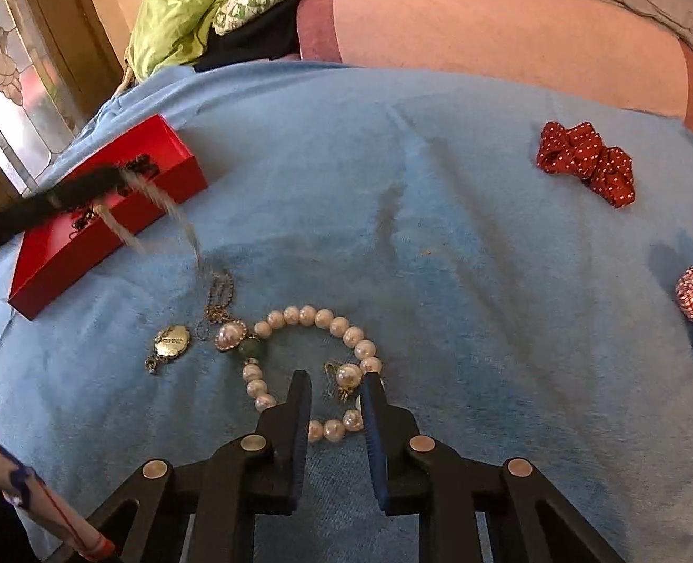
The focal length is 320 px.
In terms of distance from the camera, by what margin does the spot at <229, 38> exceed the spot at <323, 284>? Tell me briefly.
Roughly 13 inches.
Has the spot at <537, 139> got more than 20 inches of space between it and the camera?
No
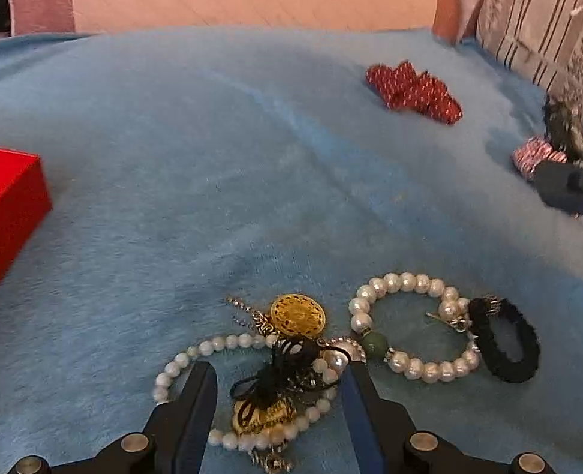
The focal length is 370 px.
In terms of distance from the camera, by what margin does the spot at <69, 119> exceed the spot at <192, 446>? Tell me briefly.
Roughly 6 inches.
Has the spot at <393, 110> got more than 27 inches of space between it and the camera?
No
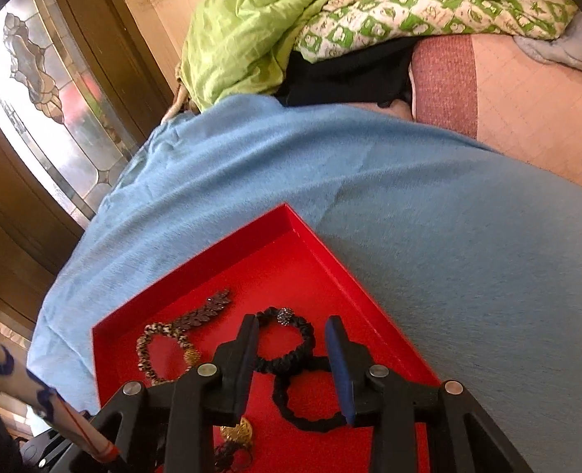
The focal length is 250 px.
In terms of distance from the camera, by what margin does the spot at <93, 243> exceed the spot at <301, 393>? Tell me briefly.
Roughly 7 inches.
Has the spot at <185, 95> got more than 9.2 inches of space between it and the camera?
Yes
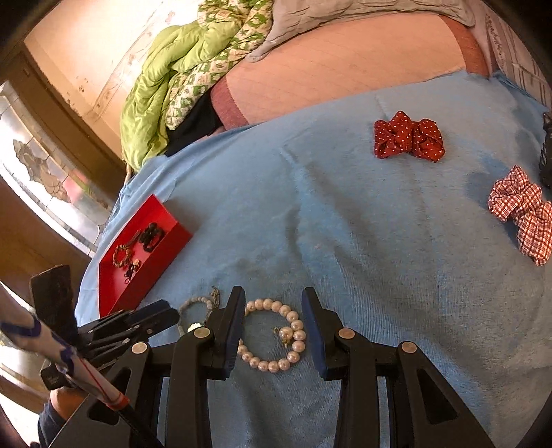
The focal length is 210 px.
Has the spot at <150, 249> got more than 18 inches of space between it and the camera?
No
